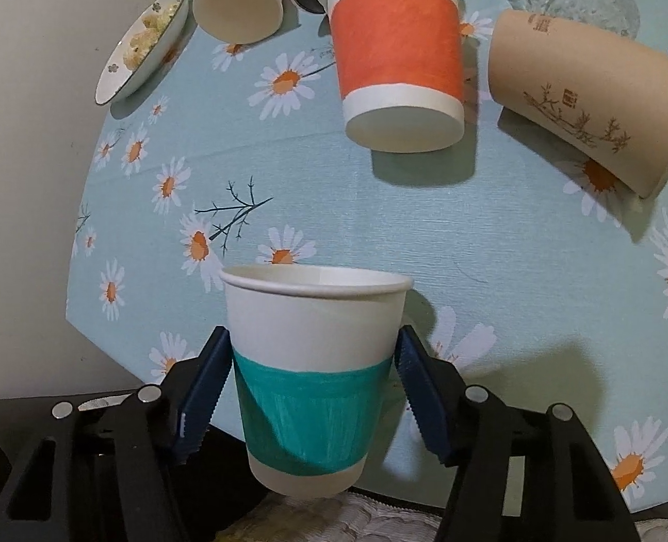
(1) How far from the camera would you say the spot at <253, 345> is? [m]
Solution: 0.095
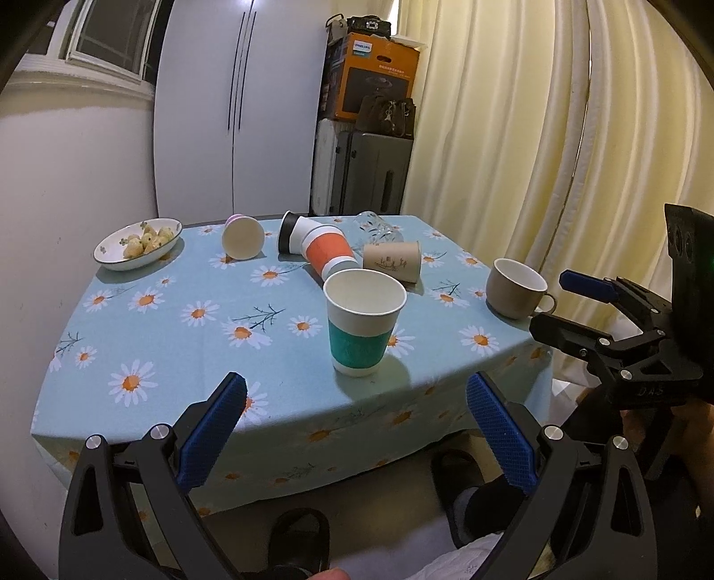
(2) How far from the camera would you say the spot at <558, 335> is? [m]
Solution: 0.129
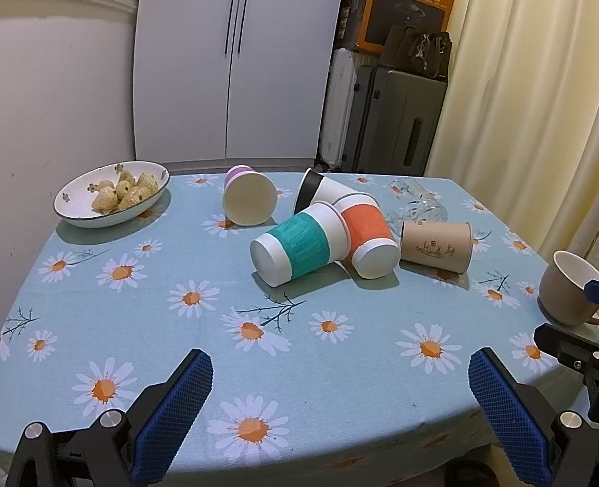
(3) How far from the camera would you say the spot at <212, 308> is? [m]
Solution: 0.312
